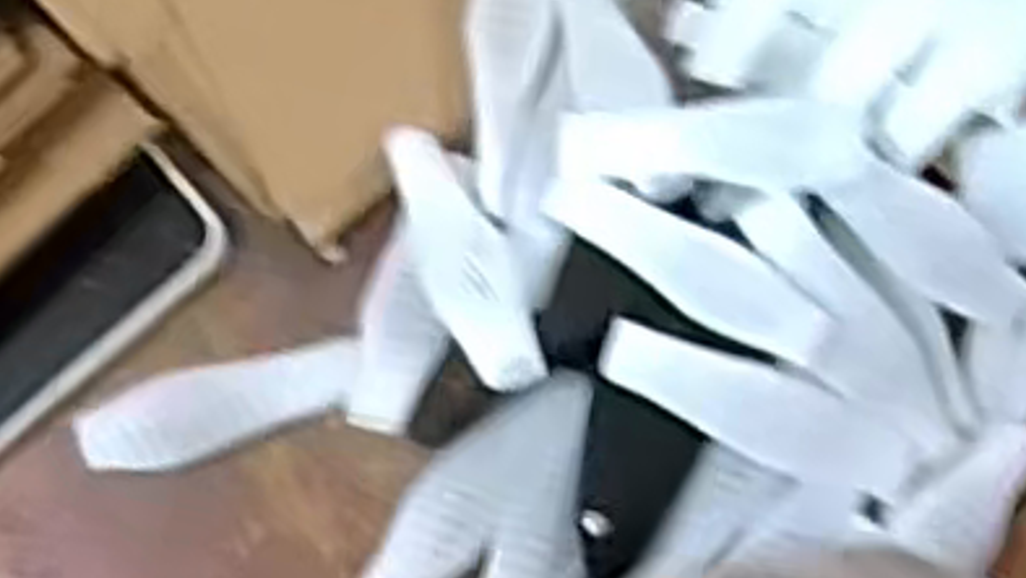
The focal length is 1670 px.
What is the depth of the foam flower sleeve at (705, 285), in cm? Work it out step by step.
Endpoints: (568, 181), (816, 357)
Real size ≈ 8.6 cm
Apparent size = sqrt((816 - 568)^2 + (357 - 181)^2) = 304 px
Depth = focal length * real size / apparent size = 1670 * 8.6 / 304 = 47.2 cm
